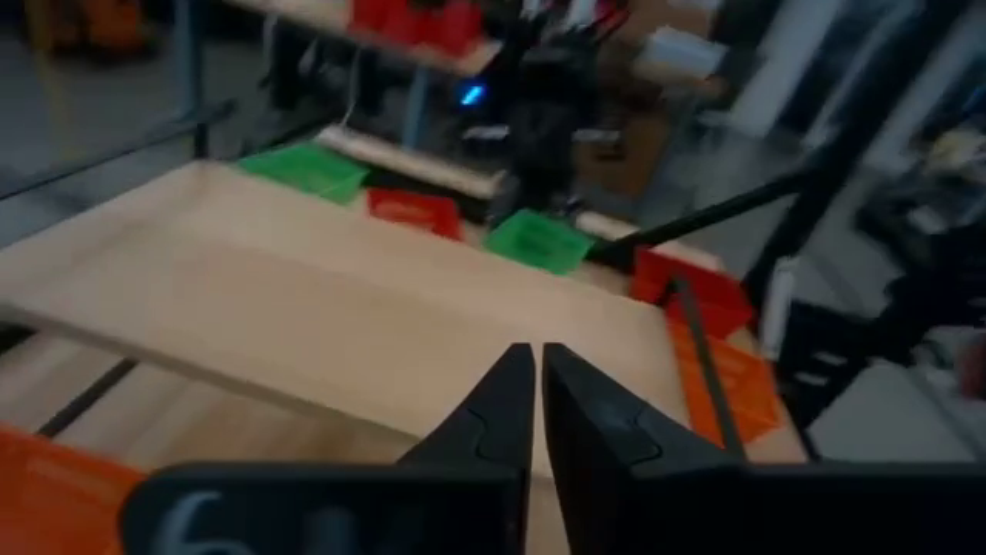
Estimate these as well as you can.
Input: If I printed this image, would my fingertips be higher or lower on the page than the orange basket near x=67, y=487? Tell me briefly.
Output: In the image, the fingertips appear higher than the orange basket near x=67, y=487.
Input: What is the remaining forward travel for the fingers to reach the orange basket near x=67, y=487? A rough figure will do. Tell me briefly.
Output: Around 14 cm to go.
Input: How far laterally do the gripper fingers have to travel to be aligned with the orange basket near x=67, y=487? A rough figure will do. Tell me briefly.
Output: For the orange basket near x=67, y=487: 27 cm to the left.
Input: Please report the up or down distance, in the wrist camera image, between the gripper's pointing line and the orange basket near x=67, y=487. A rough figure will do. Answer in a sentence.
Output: The orange basket near x=67, y=487 is 16 cm down.
